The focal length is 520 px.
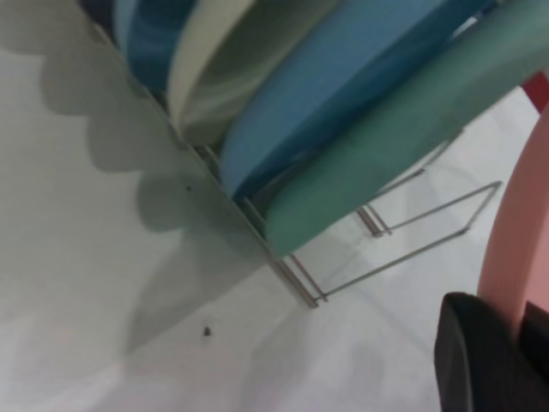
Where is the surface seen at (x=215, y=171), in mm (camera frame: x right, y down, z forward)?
(-39, -24, 316)

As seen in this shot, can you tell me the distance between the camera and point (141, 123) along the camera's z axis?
300 millimetres

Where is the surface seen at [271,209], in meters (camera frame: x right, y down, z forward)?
(-0.004, -0.001, 0.248)

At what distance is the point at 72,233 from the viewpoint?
255 mm

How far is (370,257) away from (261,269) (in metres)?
0.100

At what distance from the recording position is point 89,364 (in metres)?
0.240

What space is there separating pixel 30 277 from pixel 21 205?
3.4 cm

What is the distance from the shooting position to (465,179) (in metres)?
0.499

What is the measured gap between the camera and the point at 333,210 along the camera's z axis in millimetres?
209

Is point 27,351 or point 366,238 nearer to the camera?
point 27,351

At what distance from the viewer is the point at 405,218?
1.385 ft

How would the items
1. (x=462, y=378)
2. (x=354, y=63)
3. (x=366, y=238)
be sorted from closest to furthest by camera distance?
(x=462, y=378) < (x=354, y=63) < (x=366, y=238)

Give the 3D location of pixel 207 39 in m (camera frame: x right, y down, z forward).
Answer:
(-0.027, -0.064, 0.197)

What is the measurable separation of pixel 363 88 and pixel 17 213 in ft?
0.543

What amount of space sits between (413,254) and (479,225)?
11.0 cm

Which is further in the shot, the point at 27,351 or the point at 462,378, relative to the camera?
the point at 27,351

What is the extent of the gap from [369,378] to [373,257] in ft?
0.281

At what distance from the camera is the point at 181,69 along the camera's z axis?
0.698ft

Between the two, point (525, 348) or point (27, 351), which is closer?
point (525, 348)

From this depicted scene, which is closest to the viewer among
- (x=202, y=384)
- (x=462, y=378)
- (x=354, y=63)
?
(x=462, y=378)

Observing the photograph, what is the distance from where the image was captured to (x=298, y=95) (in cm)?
19.4

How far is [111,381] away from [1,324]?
5.4cm

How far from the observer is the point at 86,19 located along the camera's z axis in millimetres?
299
